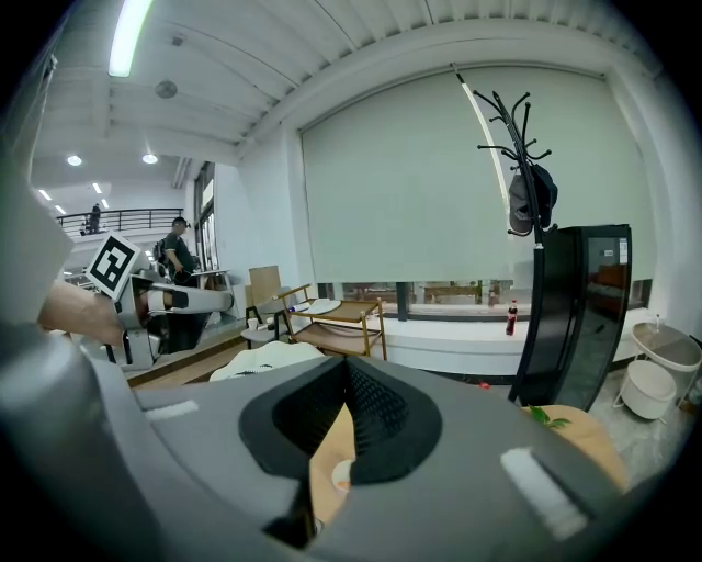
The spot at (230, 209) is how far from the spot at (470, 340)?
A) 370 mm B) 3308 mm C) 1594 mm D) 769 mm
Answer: B
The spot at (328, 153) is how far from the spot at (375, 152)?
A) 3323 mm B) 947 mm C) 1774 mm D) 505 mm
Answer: D
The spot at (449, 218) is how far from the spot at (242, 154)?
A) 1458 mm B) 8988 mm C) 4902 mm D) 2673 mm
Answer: D
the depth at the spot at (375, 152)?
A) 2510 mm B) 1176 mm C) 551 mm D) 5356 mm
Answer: B
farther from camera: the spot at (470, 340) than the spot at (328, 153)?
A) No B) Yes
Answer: A
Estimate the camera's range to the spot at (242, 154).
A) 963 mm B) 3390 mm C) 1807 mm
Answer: C
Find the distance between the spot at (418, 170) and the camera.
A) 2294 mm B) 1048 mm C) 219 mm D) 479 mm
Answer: B
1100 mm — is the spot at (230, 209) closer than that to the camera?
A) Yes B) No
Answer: B
